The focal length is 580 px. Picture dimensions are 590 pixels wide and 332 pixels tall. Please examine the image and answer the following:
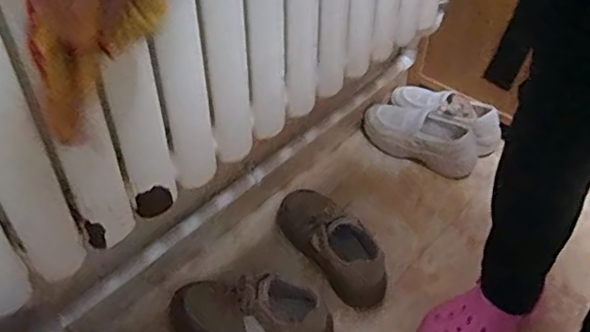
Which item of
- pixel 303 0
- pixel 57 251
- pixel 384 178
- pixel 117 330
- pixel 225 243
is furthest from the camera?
pixel 384 178

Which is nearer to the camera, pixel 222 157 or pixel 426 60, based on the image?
pixel 222 157

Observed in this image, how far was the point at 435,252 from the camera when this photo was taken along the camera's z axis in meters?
1.02

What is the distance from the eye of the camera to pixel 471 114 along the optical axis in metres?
1.18

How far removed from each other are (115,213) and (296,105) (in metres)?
0.31

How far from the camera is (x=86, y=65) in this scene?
530 millimetres

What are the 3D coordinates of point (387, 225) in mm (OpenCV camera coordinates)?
(171, 110, 1074)

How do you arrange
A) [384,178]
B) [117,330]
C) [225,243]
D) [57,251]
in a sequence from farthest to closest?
1. [384,178]
2. [225,243]
3. [117,330]
4. [57,251]

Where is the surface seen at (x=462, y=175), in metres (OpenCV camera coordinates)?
(0.331, 0.020, 1.153)

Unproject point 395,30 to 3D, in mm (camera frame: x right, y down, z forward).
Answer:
(166, -224, 964)

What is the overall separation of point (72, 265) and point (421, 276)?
571 mm

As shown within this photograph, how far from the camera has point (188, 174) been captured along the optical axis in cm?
74.8

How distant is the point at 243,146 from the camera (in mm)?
806

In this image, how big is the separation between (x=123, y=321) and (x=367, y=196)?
1.612 ft

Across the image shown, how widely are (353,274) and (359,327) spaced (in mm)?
83

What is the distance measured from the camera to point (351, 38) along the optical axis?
0.89 metres

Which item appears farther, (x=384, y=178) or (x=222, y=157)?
(x=384, y=178)

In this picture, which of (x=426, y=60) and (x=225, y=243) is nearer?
(x=225, y=243)

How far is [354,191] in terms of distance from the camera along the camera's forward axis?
112.9 cm

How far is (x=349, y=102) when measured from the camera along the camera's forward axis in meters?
1.11

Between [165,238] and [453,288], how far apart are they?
0.48m

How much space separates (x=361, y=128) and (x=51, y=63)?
820 mm

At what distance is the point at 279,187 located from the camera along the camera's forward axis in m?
1.13
